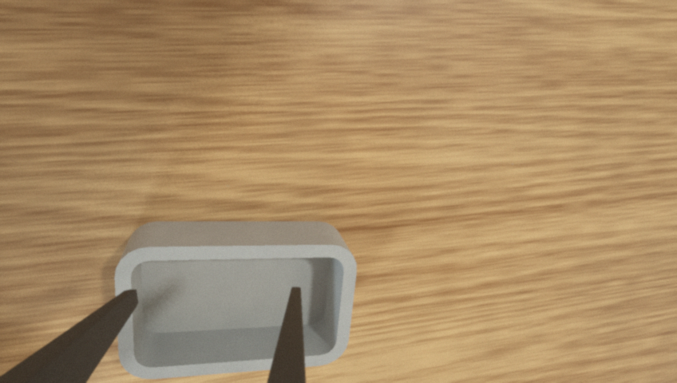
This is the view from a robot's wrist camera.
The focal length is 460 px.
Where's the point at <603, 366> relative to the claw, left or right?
right
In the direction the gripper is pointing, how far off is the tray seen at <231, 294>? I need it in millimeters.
110 mm
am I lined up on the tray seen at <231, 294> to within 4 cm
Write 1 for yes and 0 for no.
0
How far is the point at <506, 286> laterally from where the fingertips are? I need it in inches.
right by 6.1 in
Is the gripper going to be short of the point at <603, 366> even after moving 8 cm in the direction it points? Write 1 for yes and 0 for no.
1
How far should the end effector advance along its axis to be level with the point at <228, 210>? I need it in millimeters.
111 mm
